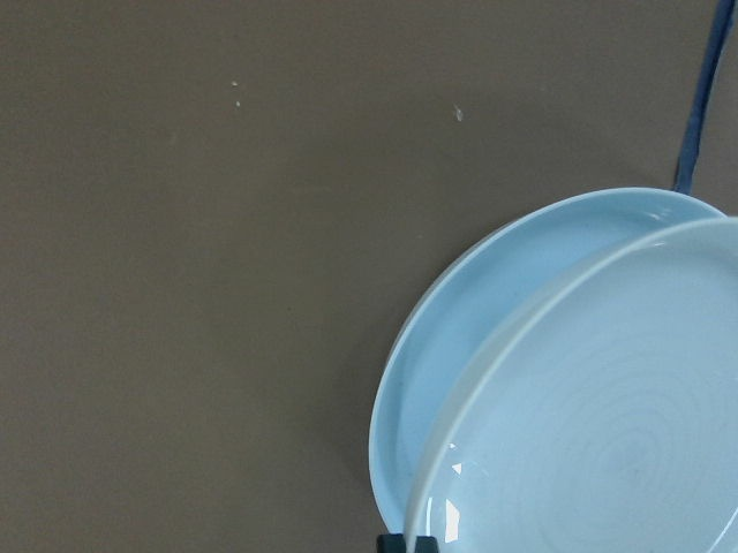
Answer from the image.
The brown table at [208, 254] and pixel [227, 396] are 55 mm apart.
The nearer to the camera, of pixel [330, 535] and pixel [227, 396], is pixel [227, 396].
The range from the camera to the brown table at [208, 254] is 184 mm.
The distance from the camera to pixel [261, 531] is 225 mm.
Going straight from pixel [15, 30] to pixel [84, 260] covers 68 mm.
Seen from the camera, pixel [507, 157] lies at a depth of 201 mm.
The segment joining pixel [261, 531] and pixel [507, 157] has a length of 179 mm.
